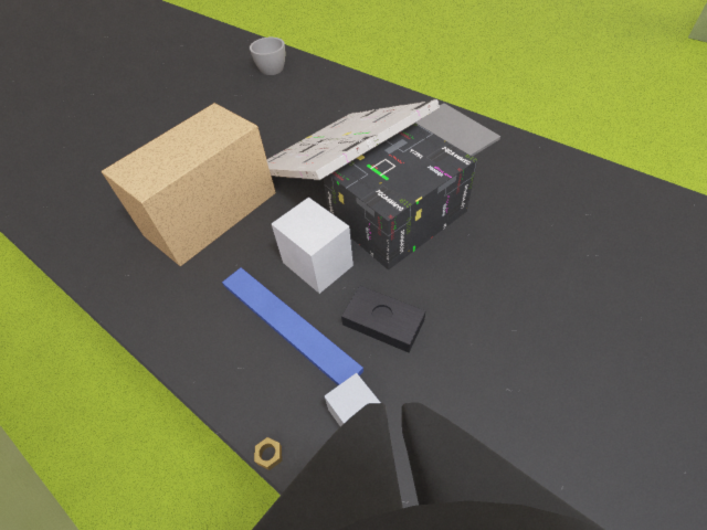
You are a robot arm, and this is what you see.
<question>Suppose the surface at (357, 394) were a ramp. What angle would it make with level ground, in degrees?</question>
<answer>0</answer>
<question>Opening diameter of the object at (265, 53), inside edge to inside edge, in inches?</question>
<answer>2</answer>
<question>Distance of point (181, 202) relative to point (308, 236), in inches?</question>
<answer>5</answer>
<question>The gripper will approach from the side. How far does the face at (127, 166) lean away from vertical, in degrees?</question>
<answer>90</answer>
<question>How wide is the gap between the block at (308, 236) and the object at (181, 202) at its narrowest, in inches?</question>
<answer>3</answer>
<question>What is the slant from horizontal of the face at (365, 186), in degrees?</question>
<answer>0</answer>
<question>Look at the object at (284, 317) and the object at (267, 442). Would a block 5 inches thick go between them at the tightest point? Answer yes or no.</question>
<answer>No.</answer>
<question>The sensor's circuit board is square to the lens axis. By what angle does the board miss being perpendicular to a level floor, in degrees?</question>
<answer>53</answer>
